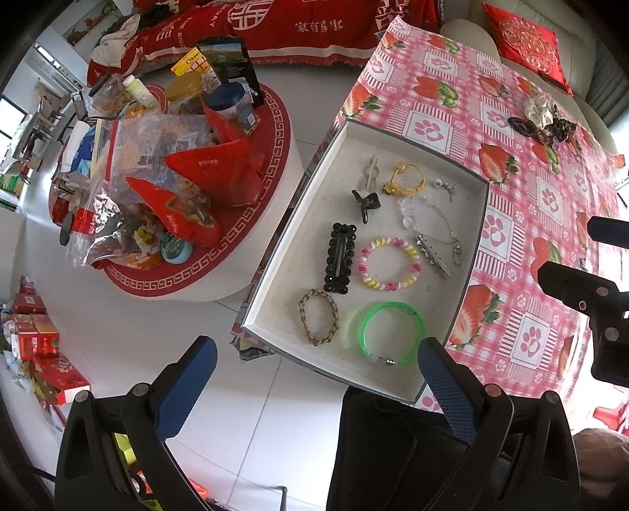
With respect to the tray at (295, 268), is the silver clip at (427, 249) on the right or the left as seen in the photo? right
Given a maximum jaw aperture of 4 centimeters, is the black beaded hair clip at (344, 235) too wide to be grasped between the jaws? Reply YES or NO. NO
